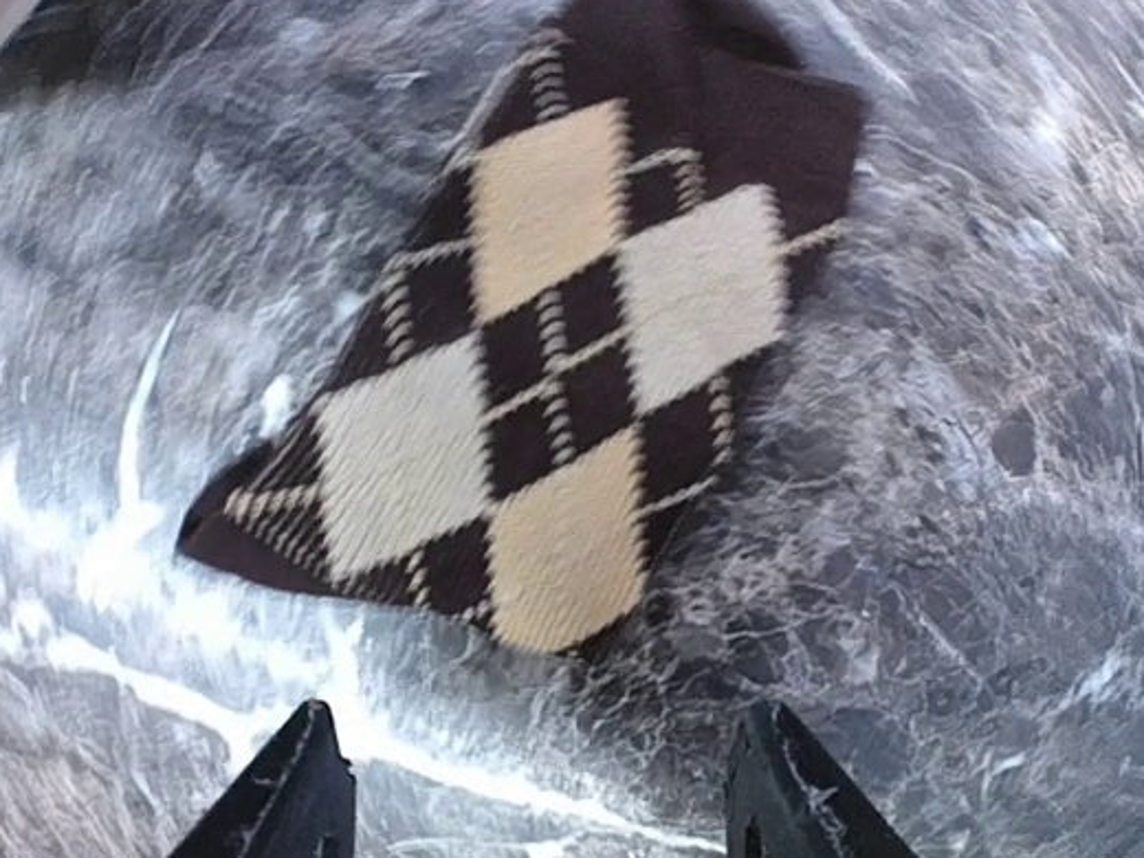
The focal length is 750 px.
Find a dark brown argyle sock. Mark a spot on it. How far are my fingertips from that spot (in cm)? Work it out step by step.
Where the fingertips would meet: at (542, 716), depth ≈ 8.1 cm
Dark brown argyle sock: at (498, 458), depth ≈ 14.7 cm
Forward = object depth − fingertip depth = 14.7 − 8.1 = 6.6 cm
Right of the fingertips ≈ -0.8 cm
Down from the fingertips ≈ -2.8 cm
Straight-line distance = √(forward² + right² + down²) = √(6.6² + (-0.8)² + (-2.8)²) = 7.2 cm
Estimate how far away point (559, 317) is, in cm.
14.8
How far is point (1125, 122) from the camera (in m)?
0.163
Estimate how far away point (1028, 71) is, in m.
0.162
